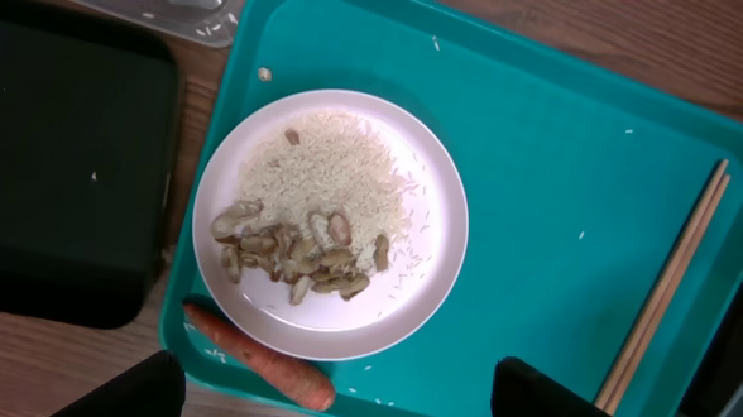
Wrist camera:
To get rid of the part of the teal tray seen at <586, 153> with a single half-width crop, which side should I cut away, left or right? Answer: right
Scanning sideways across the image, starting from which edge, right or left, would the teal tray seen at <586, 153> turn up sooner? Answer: right
